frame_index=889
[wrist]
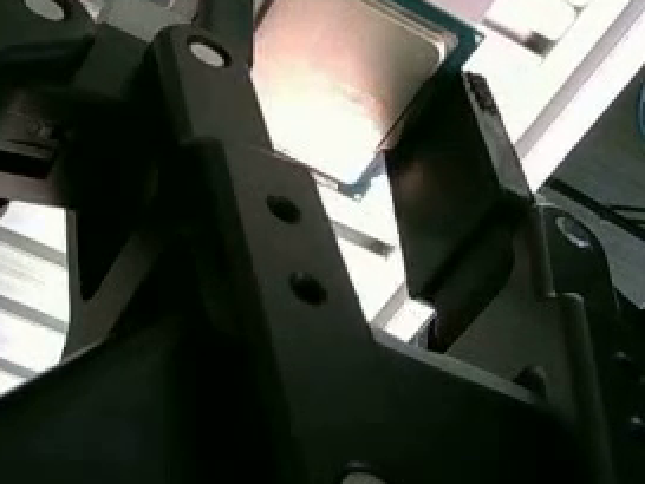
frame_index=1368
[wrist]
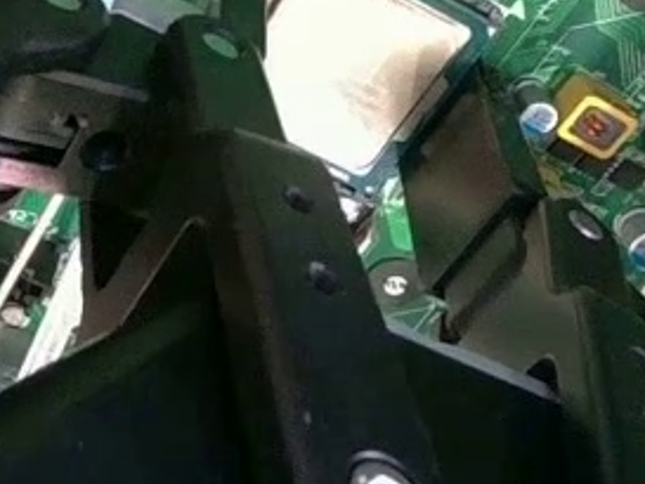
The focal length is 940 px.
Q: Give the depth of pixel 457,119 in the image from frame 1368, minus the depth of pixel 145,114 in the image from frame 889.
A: 46mm
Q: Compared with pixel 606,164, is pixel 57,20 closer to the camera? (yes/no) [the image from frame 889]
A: Yes
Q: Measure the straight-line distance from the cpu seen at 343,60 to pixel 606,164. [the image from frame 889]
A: About 1391mm
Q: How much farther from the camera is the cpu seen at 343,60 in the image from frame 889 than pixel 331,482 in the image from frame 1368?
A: 79mm
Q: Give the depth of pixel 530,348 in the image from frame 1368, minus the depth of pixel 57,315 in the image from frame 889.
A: -350mm
